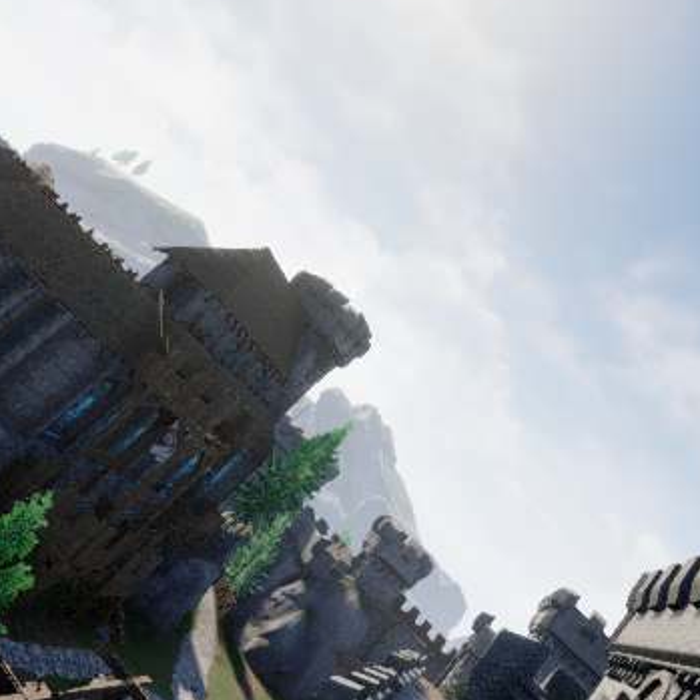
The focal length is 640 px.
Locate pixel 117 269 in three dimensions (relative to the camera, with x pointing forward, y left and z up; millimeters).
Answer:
(39080, 12752, 4824)

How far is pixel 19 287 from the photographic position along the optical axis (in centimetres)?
3773

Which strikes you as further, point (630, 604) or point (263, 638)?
point (263, 638)

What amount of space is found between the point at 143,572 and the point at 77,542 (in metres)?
7.25

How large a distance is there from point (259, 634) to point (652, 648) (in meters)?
51.6

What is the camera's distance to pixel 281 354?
5668cm

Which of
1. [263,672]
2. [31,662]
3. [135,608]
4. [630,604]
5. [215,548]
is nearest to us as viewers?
[630,604]

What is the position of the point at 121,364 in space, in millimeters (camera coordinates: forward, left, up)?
(38276, 12074, -491)

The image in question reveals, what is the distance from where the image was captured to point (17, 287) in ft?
124

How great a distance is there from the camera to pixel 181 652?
180ft

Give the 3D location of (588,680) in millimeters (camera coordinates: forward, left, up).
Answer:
(53761, -20279, -27408)

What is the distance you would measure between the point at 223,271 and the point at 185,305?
11.7 feet

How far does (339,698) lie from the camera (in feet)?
91.1

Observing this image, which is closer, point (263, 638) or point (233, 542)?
point (233, 542)

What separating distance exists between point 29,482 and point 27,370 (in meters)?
5.51

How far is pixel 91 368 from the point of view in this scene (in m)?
36.8

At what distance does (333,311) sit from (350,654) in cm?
3430

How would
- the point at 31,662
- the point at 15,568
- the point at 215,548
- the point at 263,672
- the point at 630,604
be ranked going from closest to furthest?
the point at 15,568 < the point at 630,604 < the point at 31,662 < the point at 215,548 < the point at 263,672

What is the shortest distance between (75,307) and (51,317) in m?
1.30

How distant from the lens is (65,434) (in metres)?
39.0

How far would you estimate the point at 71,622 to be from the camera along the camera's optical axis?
38.0 meters

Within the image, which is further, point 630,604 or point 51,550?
point 51,550

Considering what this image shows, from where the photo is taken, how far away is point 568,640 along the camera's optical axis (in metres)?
54.8
